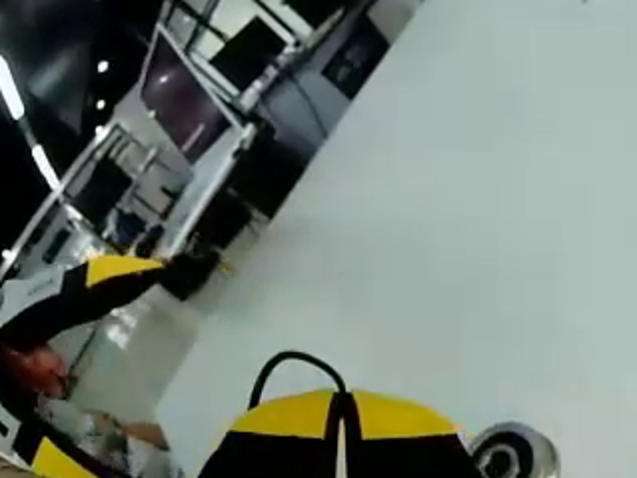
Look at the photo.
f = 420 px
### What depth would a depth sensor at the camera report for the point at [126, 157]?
502.9 cm

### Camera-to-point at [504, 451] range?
15.0 cm

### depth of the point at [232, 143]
68.2 cm

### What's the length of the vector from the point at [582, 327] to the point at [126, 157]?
562.3 cm

